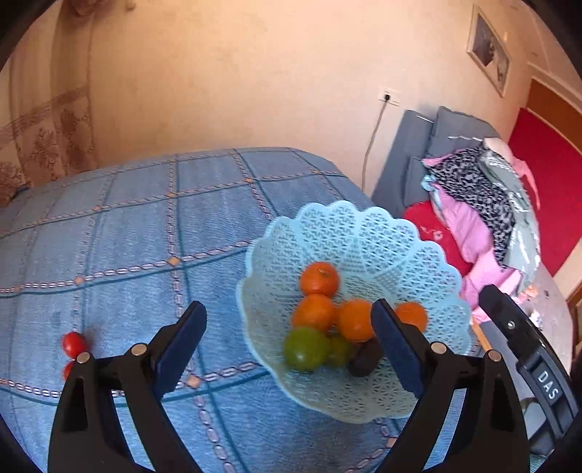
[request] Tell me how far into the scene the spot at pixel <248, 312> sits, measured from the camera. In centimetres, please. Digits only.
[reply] 15
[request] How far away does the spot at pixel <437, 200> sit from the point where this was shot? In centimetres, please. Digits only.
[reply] 110
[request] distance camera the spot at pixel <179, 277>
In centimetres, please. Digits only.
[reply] 21
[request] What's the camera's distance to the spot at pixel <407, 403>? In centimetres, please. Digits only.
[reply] 11
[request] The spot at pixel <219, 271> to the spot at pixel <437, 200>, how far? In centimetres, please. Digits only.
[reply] 133
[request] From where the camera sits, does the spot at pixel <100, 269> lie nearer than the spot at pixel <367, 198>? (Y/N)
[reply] Y
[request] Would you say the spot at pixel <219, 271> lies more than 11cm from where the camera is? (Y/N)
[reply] Y
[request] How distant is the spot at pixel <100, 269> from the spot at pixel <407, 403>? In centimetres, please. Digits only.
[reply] 31
